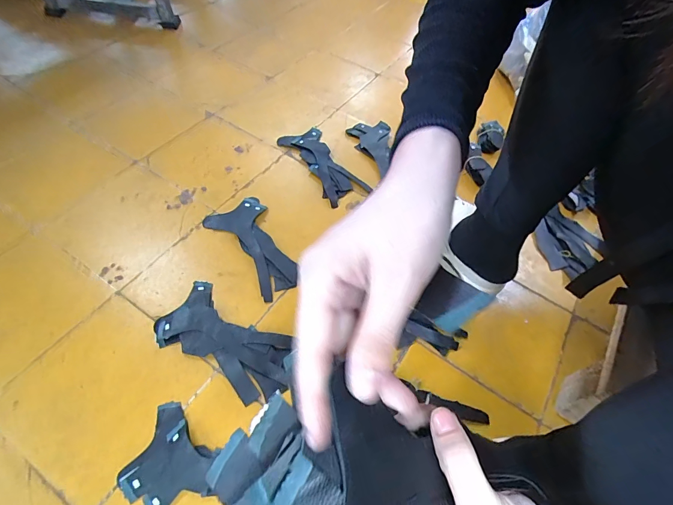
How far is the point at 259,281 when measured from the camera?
1.870 feet

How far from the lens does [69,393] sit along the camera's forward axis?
461mm

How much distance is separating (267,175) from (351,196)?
0.170 metres

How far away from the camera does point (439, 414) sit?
20.2cm

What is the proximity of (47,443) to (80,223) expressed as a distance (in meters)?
0.335

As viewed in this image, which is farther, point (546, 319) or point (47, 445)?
point (546, 319)

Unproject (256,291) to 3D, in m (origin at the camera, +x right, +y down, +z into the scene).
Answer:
(-0.123, 0.061, 0.559)

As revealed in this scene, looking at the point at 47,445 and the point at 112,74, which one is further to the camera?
the point at 112,74

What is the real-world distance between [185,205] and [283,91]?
0.419m

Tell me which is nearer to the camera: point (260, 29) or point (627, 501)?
point (627, 501)

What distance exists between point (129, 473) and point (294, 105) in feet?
2.465

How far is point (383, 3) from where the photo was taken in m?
1.189

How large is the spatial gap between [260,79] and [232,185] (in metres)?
0.356

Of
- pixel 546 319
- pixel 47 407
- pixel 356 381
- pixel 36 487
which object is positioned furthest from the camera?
pixel 546 319

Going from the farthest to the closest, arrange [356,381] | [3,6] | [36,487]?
[3,6], [36,487], [356,381]

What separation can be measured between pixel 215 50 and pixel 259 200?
0.539 meters

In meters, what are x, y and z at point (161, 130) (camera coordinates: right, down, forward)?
(-0.385, -0.270, 0.799)

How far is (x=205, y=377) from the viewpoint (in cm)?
48.3

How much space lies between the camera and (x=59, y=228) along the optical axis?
597mm

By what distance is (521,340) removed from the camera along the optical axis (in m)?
0.569

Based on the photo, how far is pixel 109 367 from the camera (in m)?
0.481

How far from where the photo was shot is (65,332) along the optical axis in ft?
1.635

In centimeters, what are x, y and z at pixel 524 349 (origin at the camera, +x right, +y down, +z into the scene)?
(29.3, 15.1, 56.3)
